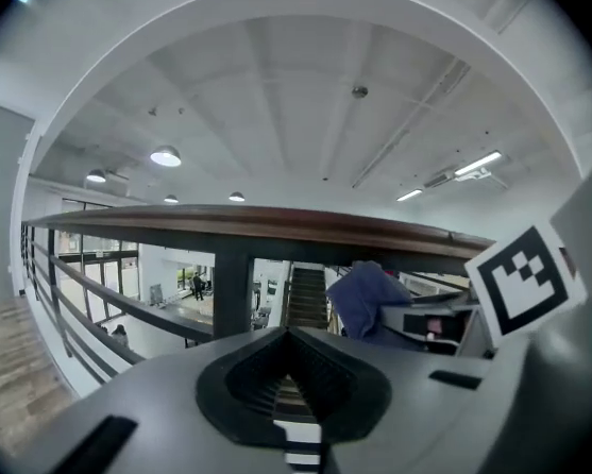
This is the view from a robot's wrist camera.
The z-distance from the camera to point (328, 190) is 6.41m.
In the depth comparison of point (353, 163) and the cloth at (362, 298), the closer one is the cloth at (362, 298).
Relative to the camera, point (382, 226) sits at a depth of 0.22m.
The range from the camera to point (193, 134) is 3.33m.
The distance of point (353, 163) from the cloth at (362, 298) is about 5.50m.
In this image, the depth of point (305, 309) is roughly 4.73m.
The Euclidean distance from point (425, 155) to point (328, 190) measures 3.70m.
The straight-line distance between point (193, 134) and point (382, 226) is 4.92m.
